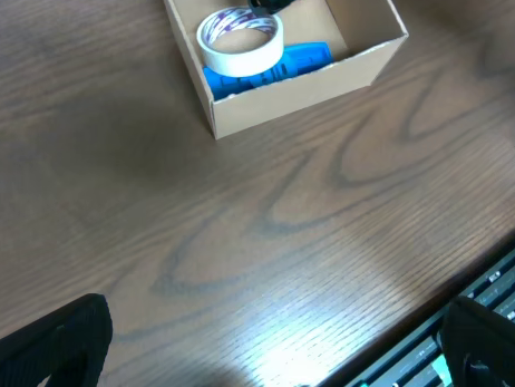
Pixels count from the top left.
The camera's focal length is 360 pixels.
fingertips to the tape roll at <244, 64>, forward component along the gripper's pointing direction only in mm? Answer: 308 mm
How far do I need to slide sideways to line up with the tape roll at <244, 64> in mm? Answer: Left 30 mm
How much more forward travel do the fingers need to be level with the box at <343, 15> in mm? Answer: 387 mm
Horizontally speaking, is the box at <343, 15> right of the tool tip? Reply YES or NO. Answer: YES
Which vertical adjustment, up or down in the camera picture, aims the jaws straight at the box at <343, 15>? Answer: Up
